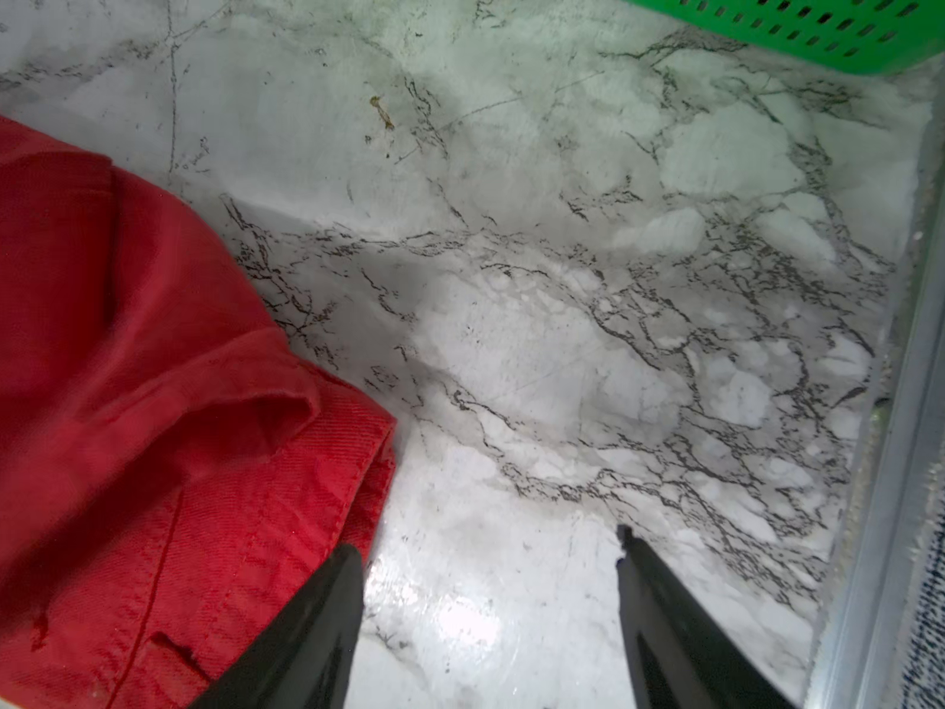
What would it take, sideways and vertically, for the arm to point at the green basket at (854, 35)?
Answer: right 0.133 m and up 0.117 m
